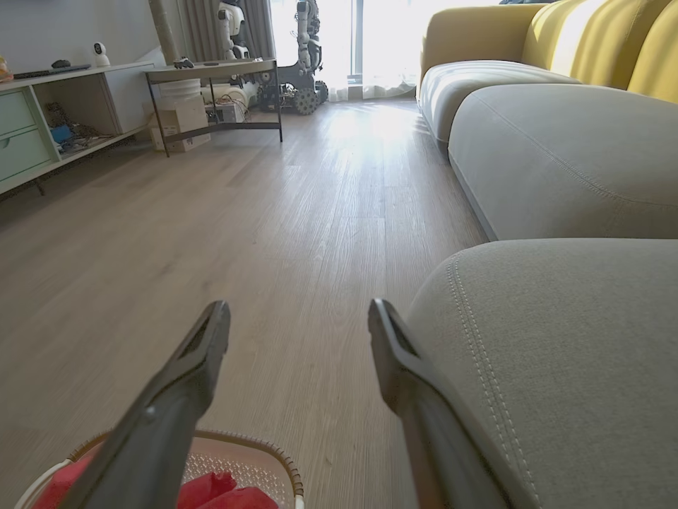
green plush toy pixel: Green plush toy not found.
